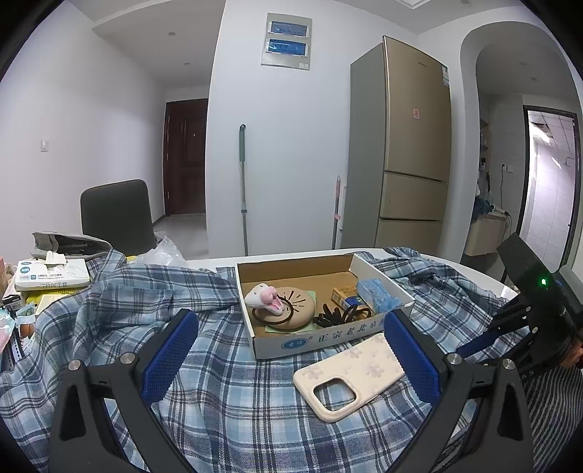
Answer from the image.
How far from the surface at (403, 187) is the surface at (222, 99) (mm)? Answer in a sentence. Measured point to point, the surface at (222, 99) and the surface at (403, 187) are 1203 mm apart.
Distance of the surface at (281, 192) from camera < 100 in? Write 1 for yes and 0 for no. 1
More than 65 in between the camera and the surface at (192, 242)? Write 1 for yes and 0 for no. 1
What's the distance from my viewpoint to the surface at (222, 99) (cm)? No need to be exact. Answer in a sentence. The distance between the lens and the surface at (222, 99) is 114 cm.
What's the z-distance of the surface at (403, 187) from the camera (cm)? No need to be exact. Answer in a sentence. In this image, the depth of the surface at (403, 187) is roughly 106 cm.
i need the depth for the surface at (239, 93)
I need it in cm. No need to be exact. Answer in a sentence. Along the camera's viewing axis, the surface at (239, 93) is 115 cm out.
